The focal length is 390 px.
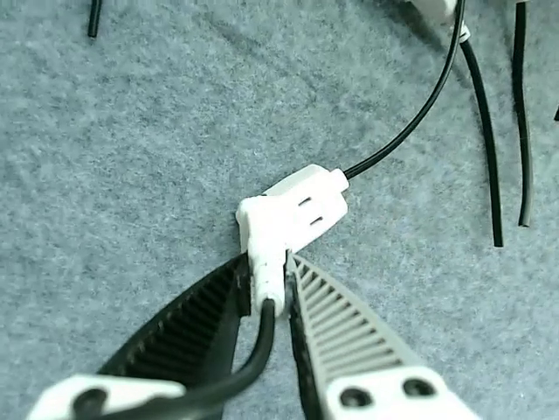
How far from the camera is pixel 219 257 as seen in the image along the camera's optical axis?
200 mm

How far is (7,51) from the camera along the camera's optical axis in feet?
0.516

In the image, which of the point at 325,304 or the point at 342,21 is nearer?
the point at 325,304

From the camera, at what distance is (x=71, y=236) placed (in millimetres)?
177

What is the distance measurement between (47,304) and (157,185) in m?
0.072

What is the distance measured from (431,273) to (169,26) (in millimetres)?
196

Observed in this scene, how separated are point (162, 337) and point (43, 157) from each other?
11.8 centimetres

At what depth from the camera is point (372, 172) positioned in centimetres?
21.8

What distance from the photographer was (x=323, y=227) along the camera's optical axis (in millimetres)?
192

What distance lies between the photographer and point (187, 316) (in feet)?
0.328

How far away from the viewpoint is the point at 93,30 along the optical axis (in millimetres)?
163

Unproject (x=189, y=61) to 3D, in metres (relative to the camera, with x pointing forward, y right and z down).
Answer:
(0.179, -0.040, -0.067)

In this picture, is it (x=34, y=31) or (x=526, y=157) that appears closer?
(x=34, y=31)

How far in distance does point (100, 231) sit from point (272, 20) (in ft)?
0.414

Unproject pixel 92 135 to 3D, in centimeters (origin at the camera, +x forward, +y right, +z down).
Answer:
(17.2, -8.1, -3.3)

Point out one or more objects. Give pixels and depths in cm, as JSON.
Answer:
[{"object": "white outlet socket block", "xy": [306, 203], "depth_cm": 18.6}, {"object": "grey carpeted worktop", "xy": [131, 175], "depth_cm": 18.0}, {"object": "white two-prong plug", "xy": [265, 262], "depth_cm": 12.3}]

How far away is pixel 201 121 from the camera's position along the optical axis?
0.607 ft

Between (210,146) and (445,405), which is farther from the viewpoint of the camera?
(210,146)
